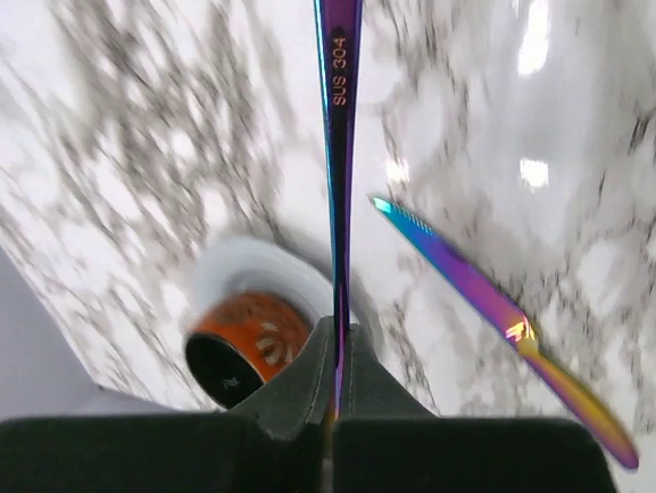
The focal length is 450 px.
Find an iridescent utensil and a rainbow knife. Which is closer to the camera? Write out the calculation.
Iridescent utensil: pixel (337, 120), depth: about 8.6 cm
Rainbow knife: pixel (501, 312), depth: about 24.3 cm
Depths: 8.6 < 24.3
Answer: iridescent utensil
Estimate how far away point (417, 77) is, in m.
0.201
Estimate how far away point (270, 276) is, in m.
0.295
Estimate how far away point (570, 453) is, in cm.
3.2
